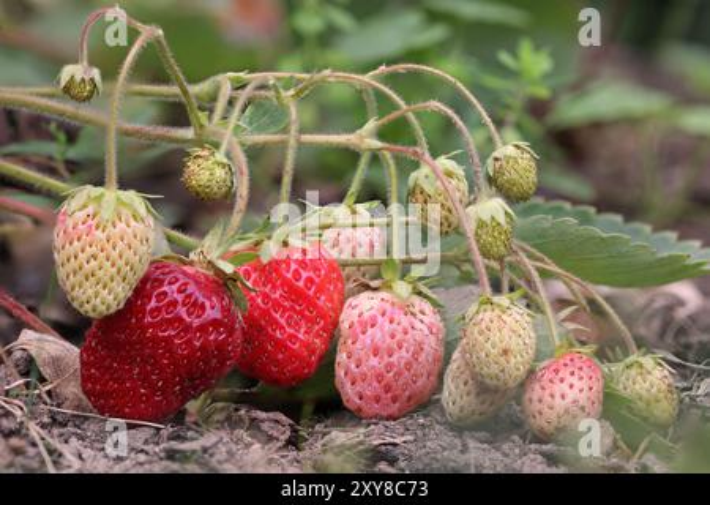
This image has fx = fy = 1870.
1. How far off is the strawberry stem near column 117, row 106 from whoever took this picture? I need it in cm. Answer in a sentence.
Along the camera's viewing axis, the strawberry stem near column 117, row 106 is 41.7 cm out.
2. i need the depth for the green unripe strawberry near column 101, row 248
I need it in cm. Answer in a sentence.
Looking through the camera, the green unripe strawberry near column 101, row 248 is about 40.6 cm away.
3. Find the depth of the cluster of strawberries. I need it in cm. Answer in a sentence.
The distance between the lens and the cluster of strawberries is 43.1 cm.
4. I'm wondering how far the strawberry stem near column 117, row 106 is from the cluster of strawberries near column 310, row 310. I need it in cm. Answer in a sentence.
The segment joining the cluster of strawberries near column 310, row 310 and the strawberry stem near column 117, row 106 has a length of 6.4 cm.
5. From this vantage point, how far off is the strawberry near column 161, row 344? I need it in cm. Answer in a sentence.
The strawberry near column 161, row 344 lies at roughly 41.5 cm from the camera.
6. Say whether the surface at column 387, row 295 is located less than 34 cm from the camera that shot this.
No.
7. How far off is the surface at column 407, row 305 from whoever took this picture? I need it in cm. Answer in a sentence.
The depth of the surface at column 407, row 305 is 43.0 cm.
